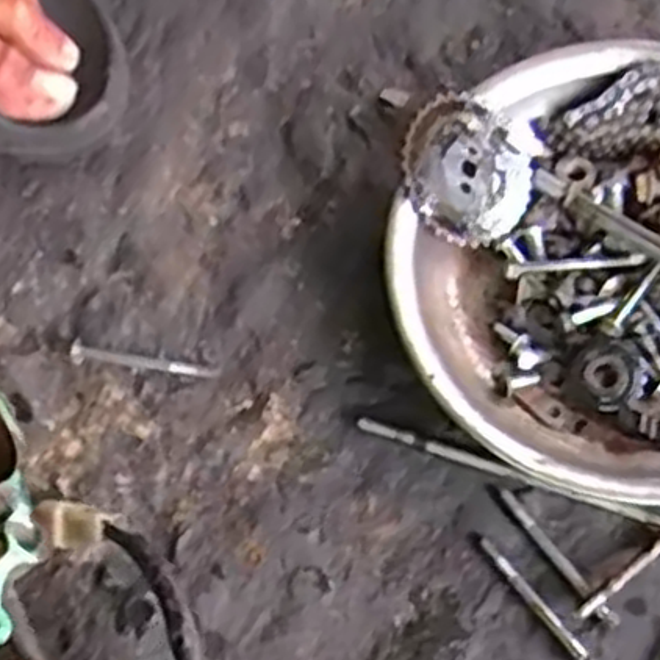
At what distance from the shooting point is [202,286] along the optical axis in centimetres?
45.8

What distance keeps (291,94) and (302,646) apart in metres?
0.262

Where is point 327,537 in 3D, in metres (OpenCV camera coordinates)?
(-0.001, 0.084, 0.406)

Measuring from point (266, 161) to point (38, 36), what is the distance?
108 mm

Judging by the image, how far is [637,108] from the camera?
0.455 m

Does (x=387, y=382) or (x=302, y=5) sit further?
(x=302, y=5)

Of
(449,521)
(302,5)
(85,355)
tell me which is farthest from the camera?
(302,5)

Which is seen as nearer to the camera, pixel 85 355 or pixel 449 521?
pixel 449 521

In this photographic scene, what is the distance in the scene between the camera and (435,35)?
517 mm

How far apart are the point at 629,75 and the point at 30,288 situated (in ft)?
0.920

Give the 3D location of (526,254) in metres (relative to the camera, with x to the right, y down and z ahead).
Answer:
(0.088, -0.033, 0.451)

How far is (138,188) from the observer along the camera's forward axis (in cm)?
48.1

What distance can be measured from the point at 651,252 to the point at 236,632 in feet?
0.772

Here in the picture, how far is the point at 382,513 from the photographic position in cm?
41.1

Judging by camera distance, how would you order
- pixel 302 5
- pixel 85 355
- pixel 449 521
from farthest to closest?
pixel 302 5
pixel 85 355
pixel 449 521

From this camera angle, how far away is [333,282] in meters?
0.459

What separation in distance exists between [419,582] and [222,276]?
0.533 ft

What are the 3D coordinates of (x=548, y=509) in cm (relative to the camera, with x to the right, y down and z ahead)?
(9.0, 7.3, 40.2)

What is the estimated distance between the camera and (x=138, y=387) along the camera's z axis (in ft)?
1.457

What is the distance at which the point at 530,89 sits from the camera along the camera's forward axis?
0.463 m

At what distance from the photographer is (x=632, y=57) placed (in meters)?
0.462

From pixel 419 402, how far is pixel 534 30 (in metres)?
0.204
